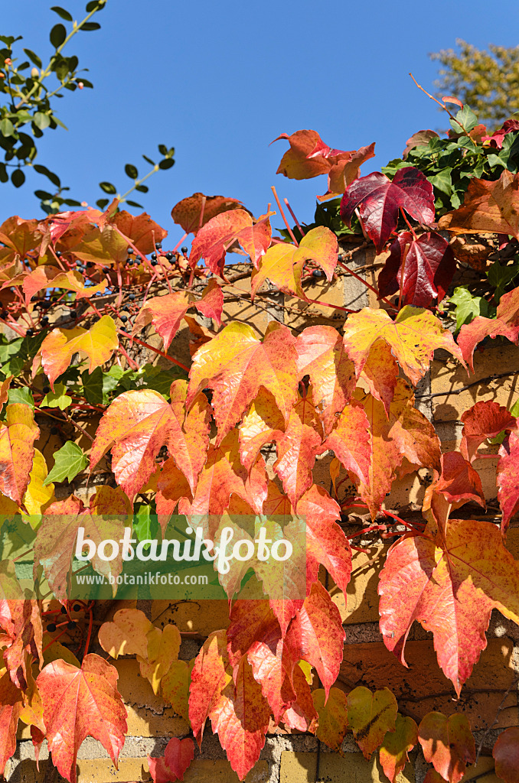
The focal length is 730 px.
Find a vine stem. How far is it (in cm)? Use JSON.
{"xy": [284, 216], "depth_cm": 82.3}
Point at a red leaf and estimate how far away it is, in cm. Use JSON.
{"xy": [246, 372], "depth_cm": 70.8}
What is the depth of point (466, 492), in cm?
71.5
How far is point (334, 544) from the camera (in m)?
0.715
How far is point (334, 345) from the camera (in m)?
0.720
